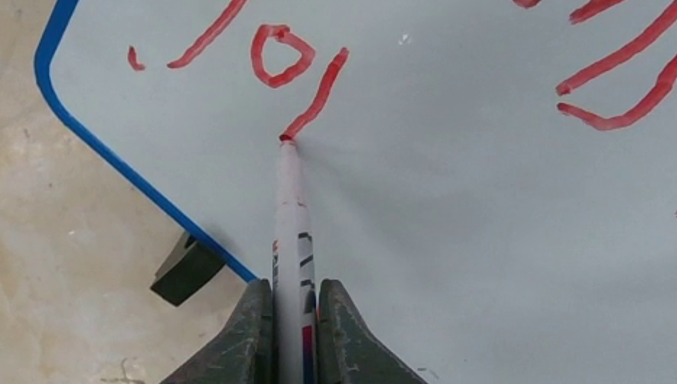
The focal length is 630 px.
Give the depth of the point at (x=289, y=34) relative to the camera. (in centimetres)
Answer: Approximately 17.2 centimetres.
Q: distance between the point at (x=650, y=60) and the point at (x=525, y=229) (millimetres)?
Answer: Approximately 59 millimetres.
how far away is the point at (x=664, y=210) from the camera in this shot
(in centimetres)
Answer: Approximately 16.5 centimetres.
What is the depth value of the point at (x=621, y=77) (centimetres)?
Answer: Approximately 14.9 centimetres.
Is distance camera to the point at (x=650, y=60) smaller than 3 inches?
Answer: Nope.
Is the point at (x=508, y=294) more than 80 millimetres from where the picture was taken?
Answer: Yep.
